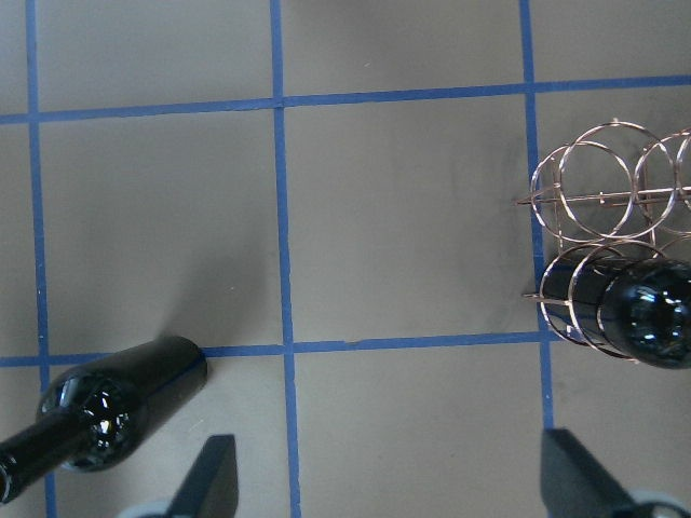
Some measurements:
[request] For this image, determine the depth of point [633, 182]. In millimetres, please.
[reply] Roughly 465 mm
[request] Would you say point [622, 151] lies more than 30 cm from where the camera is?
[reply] Yes
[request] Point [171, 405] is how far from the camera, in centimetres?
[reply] Roughly 35.9 cm
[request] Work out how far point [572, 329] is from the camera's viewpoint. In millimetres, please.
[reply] Roughly 457 mm
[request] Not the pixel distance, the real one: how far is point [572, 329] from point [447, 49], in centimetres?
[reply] Roughly 28.7 cm
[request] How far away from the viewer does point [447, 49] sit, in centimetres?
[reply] Roughly 47.1 cm
